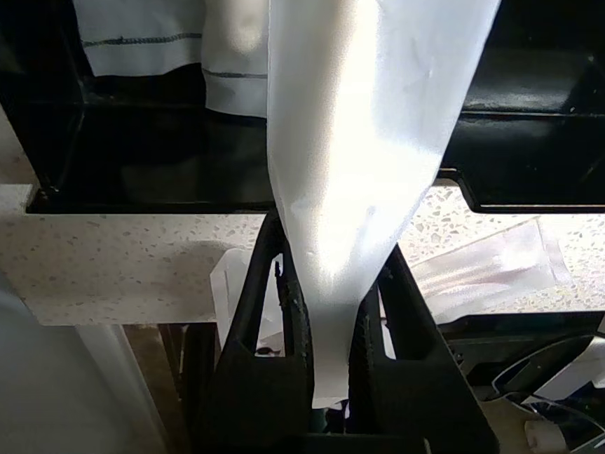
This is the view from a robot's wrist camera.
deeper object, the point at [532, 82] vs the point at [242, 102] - the point at [532, 82]
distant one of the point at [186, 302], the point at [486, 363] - the point at [486, 363]
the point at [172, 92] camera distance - 14.2 cm
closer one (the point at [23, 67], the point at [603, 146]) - the point at [23, 67]
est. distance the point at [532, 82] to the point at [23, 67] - 15.3 cm
